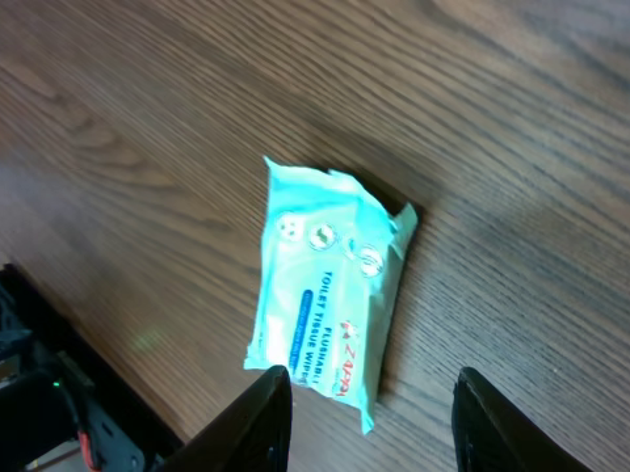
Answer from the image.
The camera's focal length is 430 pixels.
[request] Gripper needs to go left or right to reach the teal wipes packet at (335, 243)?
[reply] Left
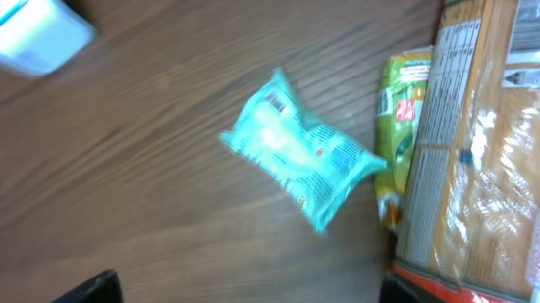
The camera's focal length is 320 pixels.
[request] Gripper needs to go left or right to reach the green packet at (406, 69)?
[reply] Right
